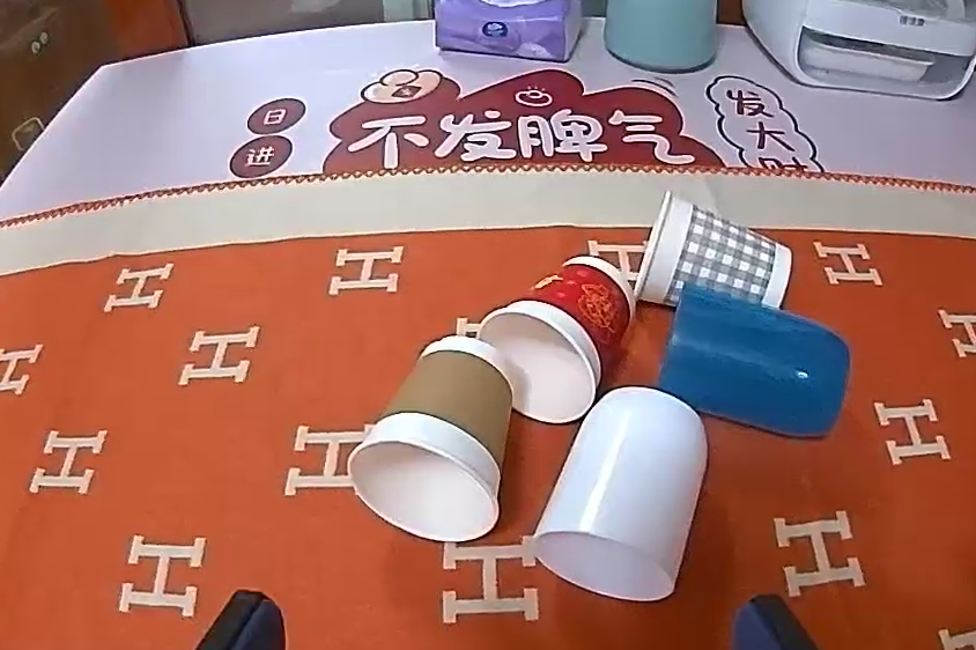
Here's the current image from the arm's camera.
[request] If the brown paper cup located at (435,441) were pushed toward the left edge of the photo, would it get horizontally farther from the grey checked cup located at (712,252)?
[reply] Yes.
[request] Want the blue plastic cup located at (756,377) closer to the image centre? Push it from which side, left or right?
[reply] Right.
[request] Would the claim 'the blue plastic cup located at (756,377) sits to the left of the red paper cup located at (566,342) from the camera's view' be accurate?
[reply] No.
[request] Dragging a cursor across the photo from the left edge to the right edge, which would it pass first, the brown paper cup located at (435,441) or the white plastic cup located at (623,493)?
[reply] The brown paper cup.
